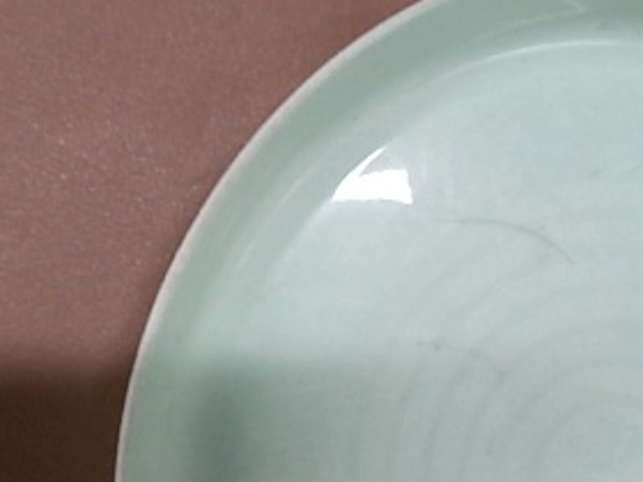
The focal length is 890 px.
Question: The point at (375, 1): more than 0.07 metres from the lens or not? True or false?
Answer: True

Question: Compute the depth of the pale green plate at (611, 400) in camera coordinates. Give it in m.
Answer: It's about 0.165 metres away.

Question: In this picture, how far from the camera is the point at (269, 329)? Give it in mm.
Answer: Depth: 151 millimetres.

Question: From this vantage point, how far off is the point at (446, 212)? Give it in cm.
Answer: The camera is 15.9 centimetres from the point at (446, 212).

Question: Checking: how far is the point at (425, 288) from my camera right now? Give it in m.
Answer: It's 0.158 metres away.

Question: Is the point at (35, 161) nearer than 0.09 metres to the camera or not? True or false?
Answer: False

